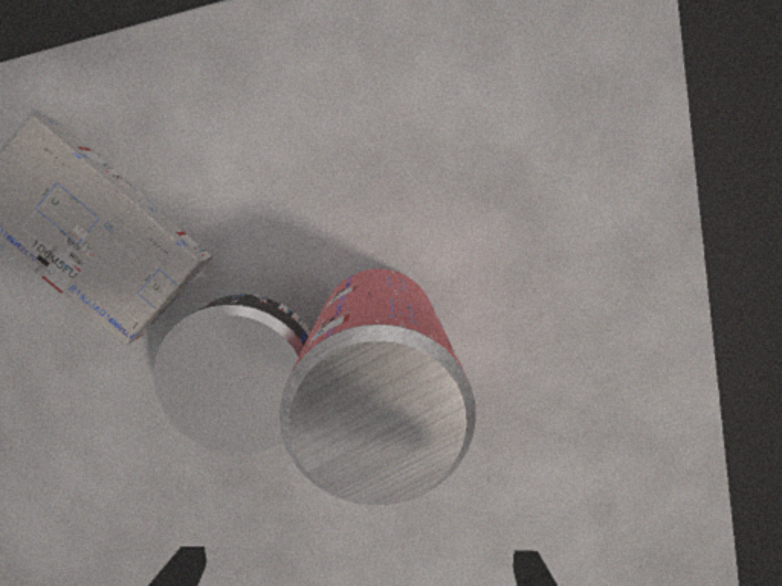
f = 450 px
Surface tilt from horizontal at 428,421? About 0 degrees
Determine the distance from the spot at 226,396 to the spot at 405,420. About 128 mm
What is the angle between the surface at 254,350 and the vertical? About 90 degrees
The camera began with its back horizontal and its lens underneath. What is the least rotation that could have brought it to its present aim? About 12 degrees
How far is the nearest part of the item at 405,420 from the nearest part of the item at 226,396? About 5 mm
